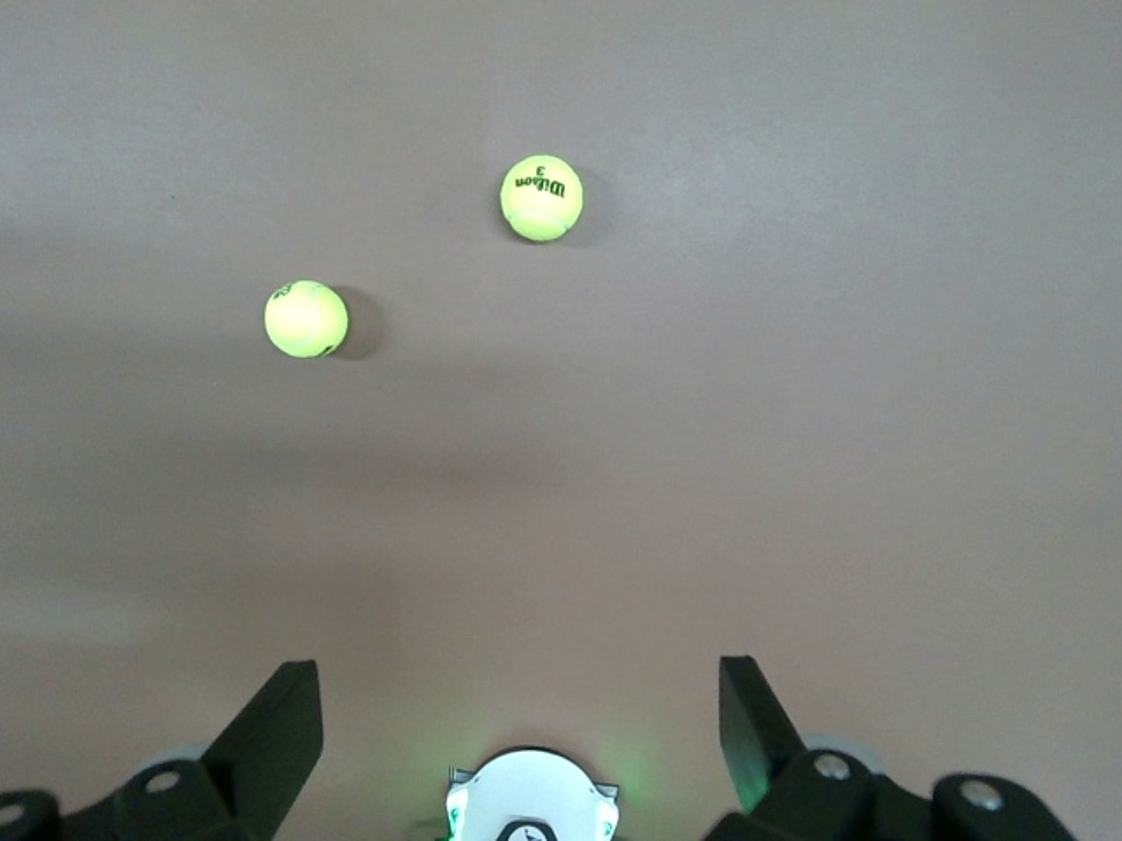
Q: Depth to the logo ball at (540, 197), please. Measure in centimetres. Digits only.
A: 54.1
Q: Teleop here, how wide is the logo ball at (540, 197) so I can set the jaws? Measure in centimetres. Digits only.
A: 6.7
